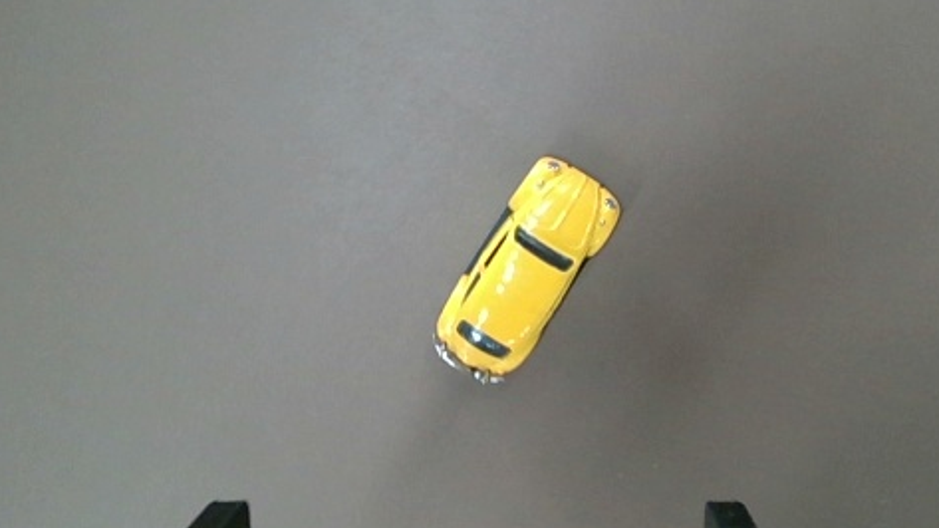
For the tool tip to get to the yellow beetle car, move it 0.024m right, 0.049m up and 0.190m forward.
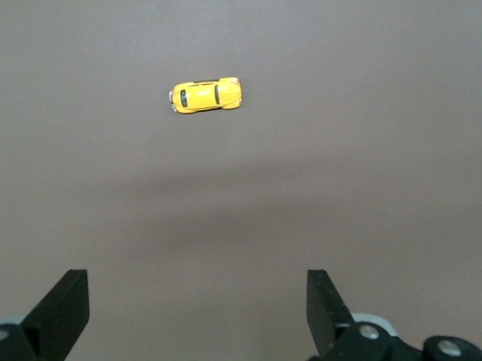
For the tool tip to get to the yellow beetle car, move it 0.007m right, 0.090m up and 0.404m forward.
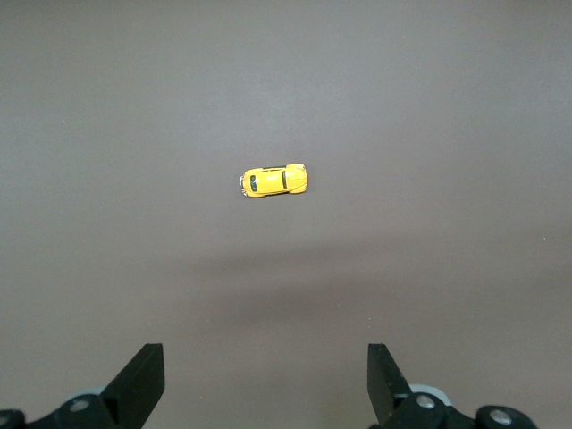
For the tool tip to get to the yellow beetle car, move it 0.000m right, 0.090m up and 0.401m forward.
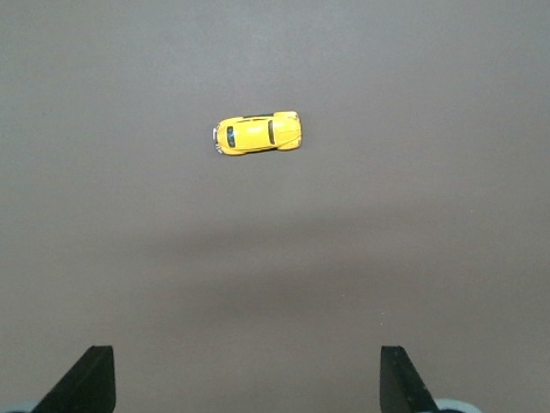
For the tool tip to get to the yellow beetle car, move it 0.000m right, 0.090m up and 0.402m forward.
